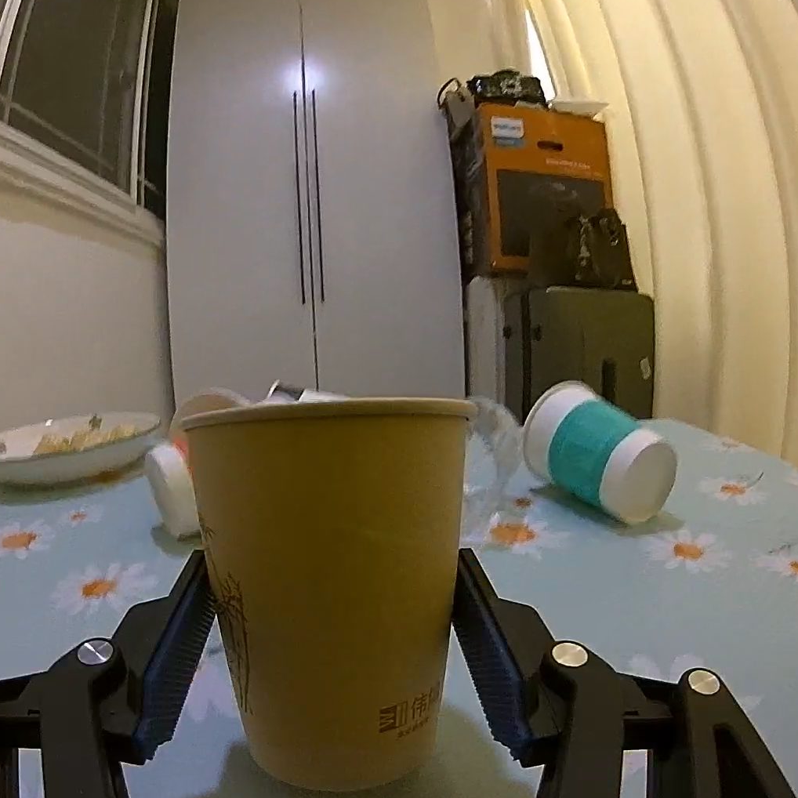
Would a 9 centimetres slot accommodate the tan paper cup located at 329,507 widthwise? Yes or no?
yes

